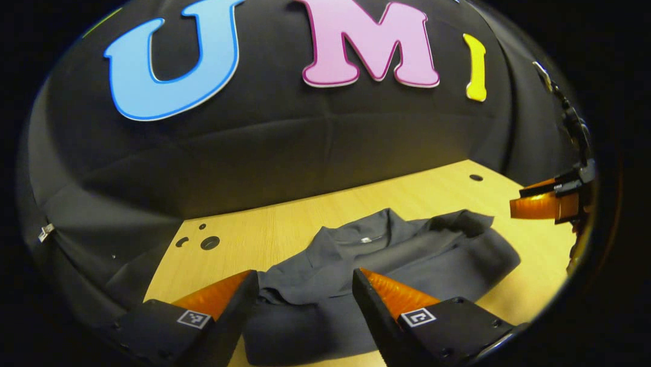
The desk at x=281, y=232 lies at roughly 42.5 centimetres from the camera.
Point x=158, y=99 has a depth from the camera of 23.2 centimetres.
Seen from the camera, point x=273, y=122 lies at a depth of 36.2 centimetres.
The picture puts point x=417, y=211 at a depth of 43.8 centimetres.
